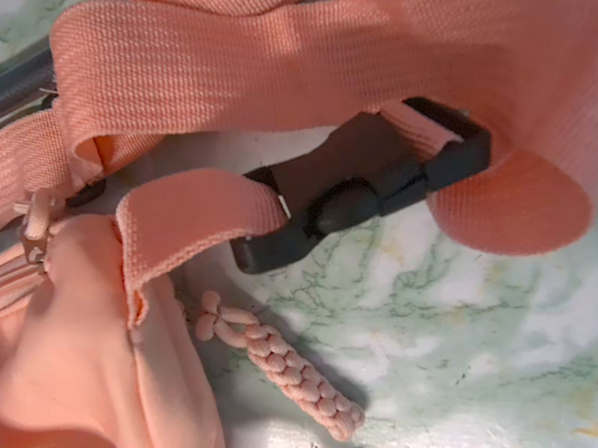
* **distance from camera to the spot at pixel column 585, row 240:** 154mm.
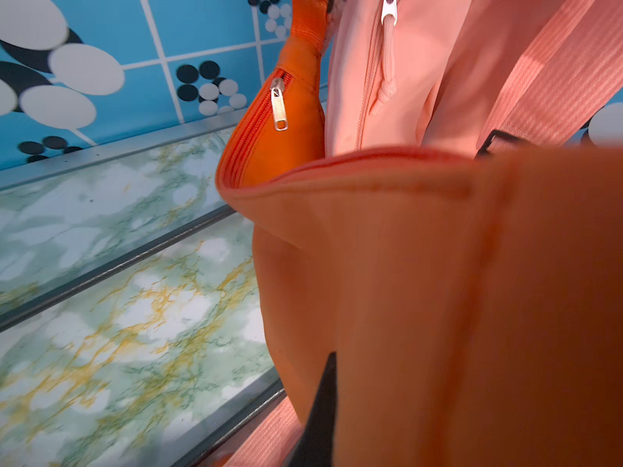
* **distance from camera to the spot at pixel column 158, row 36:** 288mm.
